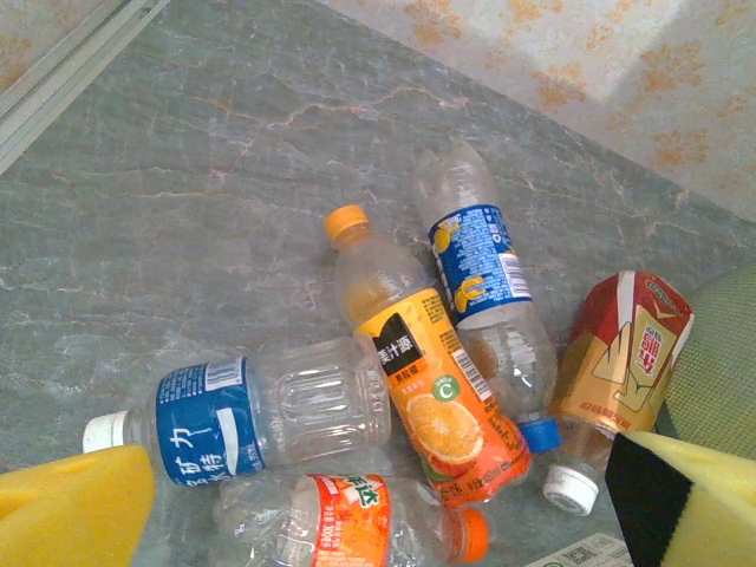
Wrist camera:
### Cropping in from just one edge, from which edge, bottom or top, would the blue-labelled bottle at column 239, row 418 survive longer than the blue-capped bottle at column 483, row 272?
top

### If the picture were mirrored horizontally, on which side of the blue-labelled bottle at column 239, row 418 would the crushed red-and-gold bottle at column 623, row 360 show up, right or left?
left

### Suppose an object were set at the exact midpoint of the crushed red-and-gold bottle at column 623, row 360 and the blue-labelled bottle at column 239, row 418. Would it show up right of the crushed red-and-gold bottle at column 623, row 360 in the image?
no

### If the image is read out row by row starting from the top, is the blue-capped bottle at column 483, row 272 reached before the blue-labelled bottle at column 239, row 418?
yes

